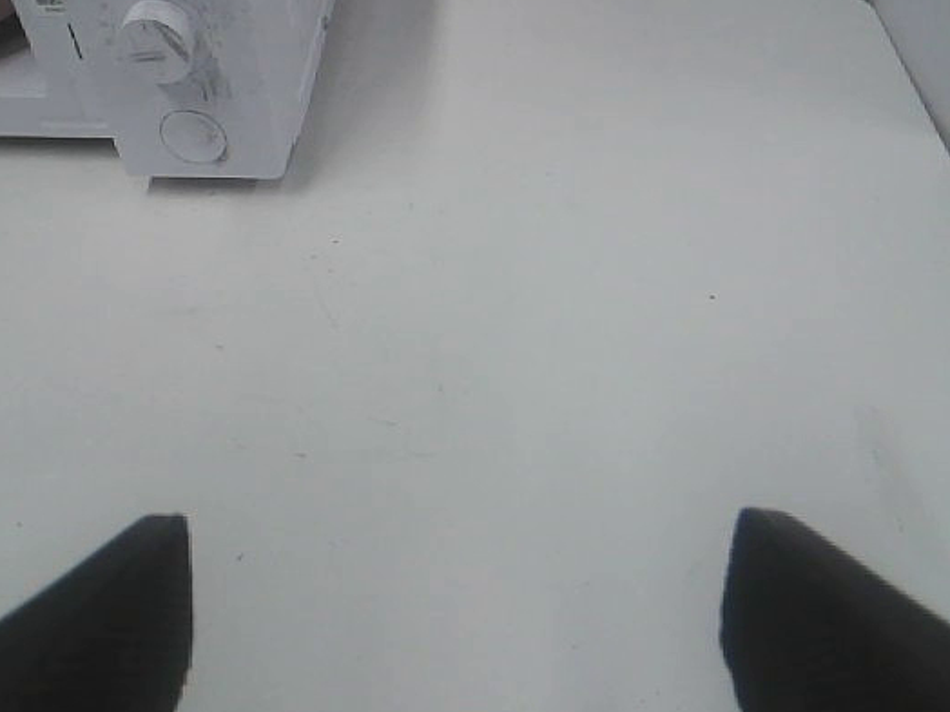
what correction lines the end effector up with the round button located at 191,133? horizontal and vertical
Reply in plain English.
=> To line the gripper up with the round button located at 191,133, it should move 0.138 metres to the left and 0.001 metres up.
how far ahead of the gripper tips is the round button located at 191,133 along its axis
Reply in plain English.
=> For the fingertips to be even with the round button located at 191,133, the arm must advance 0.410 metres.
